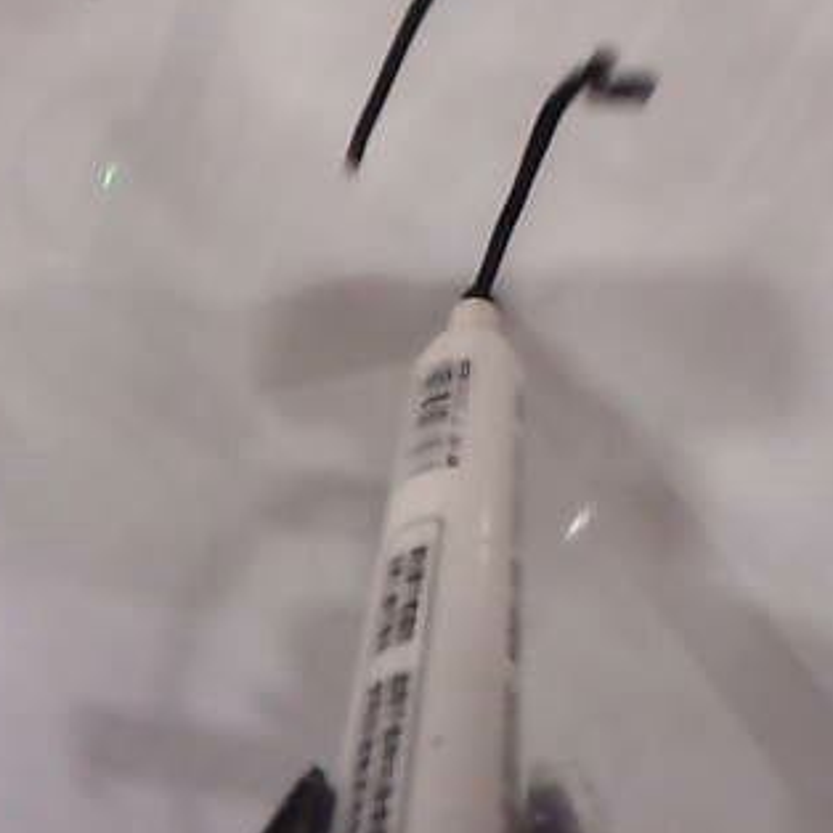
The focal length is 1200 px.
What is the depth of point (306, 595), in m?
0.215
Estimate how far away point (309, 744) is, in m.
0.230
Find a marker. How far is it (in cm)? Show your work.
Position in the image: (441, 595)
Opposite edges: (365, 634), (515, 651)
Apparent span = √((515 - 365)² + (651 - 634)²) = 151 px
Real span ≈ 1.4 cm
Depth = focal length × real span / apparent span = 1200 × 1.4 / 151 = 11.1 cm
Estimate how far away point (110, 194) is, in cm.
19.3
